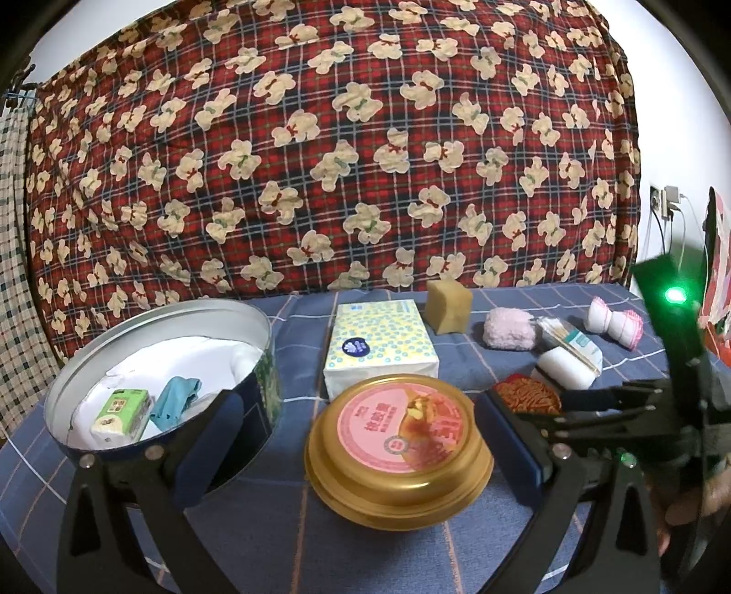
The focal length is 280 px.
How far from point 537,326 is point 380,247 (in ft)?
0.938

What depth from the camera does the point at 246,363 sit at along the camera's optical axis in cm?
29.6

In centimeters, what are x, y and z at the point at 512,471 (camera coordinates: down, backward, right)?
(5.2, -7.1, 5.1)

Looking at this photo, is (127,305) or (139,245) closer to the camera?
(139,245)

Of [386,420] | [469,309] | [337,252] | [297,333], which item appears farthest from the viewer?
[337,252]

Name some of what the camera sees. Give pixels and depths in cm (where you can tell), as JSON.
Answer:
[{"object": "blue-green cloth", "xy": [176, 400], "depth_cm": 21.3}, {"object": "green packet", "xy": [121, 414]}]

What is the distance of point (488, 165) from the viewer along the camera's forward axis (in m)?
0.408

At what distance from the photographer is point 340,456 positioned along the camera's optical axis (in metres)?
0.136

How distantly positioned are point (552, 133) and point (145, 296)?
95.9 cm

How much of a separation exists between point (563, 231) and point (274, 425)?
2.061 ft

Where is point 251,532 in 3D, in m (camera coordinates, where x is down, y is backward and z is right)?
(0.141, -0.129, -0.068)

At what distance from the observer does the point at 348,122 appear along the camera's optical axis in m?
0.365

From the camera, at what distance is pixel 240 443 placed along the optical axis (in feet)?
0.568

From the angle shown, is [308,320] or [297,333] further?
[308,320]

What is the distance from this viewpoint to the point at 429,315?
37.9 cm

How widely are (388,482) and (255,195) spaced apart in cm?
44.0

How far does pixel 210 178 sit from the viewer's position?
15.18 inches

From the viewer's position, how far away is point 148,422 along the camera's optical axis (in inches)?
7.76
